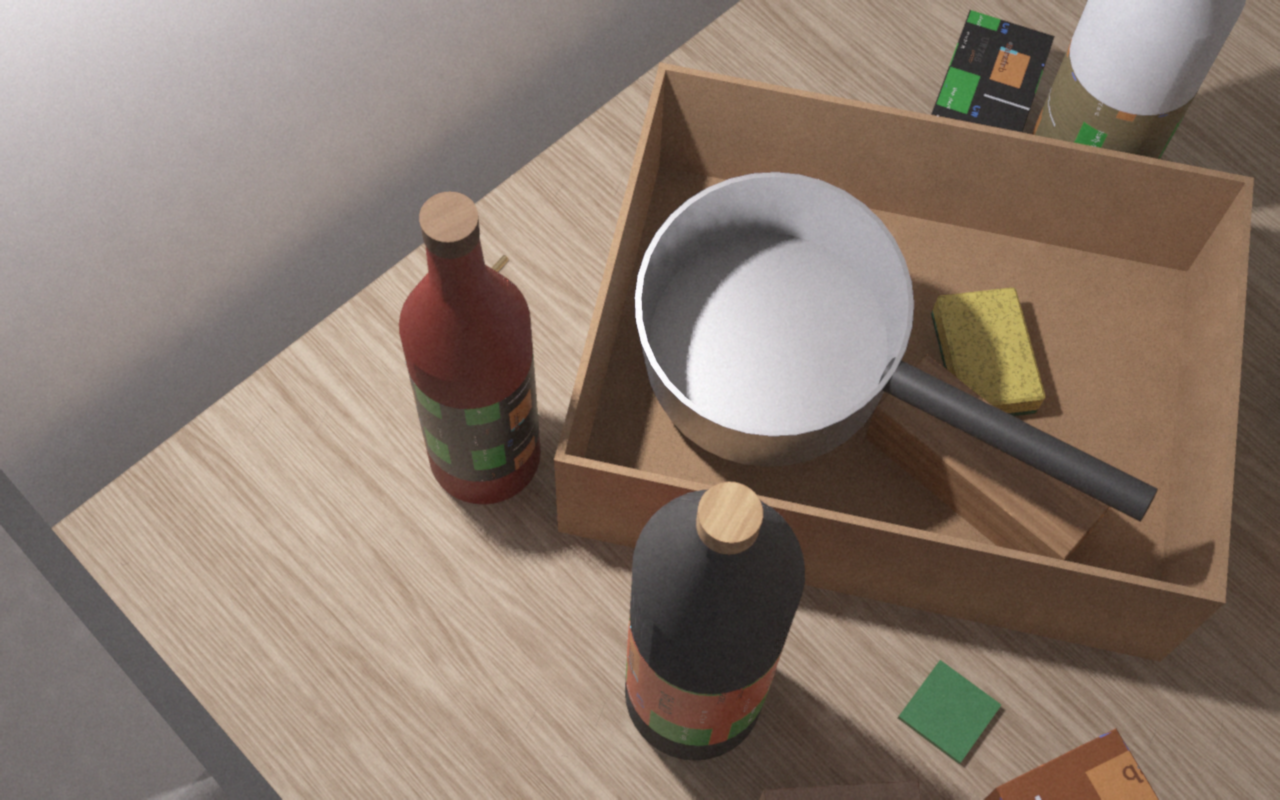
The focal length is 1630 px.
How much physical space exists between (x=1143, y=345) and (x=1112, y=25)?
0.824 feet

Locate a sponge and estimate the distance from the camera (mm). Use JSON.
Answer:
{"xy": [989, 348], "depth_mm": 1116}

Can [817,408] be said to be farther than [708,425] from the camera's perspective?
Yes

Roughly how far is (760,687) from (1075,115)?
44.8 centimetres

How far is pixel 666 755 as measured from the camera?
101.9 centimetres

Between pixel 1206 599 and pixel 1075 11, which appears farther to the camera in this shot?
pixel 1075 11

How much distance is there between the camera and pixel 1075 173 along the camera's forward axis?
43.37 inches

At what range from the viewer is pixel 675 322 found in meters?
1.093

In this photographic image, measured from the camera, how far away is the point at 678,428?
111.3 cm

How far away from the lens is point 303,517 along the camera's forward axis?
1.081 m

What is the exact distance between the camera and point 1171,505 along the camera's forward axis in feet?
3.565

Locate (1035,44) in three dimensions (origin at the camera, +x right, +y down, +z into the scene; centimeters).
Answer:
(28.5, -25.6, 117.5)

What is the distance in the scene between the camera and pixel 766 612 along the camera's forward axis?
801 mm

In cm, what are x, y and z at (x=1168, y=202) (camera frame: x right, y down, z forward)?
(35.9, -13.4, 110.8)

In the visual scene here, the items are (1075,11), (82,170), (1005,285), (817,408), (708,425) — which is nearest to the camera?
(82,170)

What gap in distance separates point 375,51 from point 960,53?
417mm

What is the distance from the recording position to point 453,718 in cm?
102.6

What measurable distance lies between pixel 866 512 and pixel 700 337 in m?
0.161

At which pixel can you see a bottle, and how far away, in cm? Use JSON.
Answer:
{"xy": [470, 361], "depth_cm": 91.1}
